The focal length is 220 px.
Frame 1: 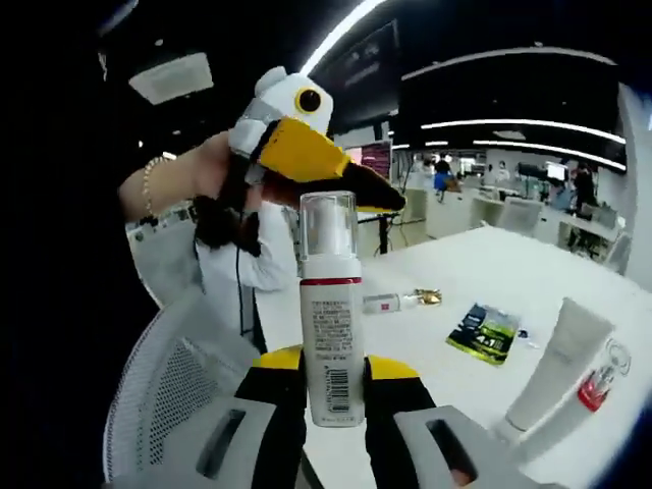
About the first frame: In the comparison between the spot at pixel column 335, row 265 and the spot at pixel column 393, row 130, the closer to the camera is the spot at pixel column 335, row 265.
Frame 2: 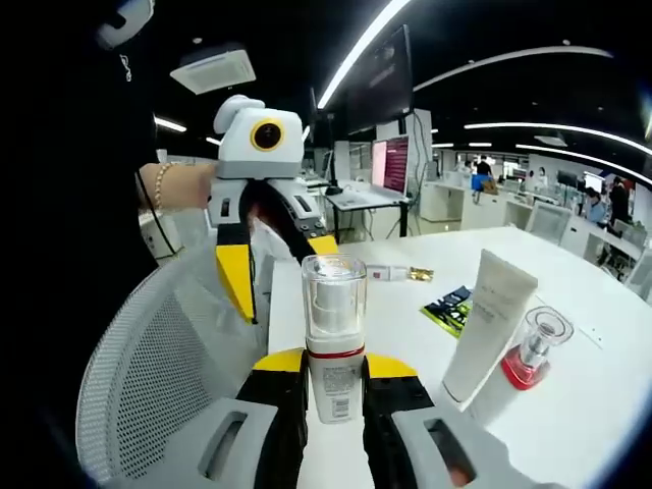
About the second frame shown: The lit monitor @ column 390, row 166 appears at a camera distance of 82.0 cm.
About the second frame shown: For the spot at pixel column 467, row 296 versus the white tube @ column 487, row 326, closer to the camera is the white tube @ column 487, row 326.
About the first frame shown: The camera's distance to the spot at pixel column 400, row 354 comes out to 30.9 cm.
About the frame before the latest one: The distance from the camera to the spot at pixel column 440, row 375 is 25.2 cm.
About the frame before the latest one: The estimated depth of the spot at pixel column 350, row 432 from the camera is 19.1 cm.
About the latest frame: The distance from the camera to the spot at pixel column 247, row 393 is 6.1 cm.
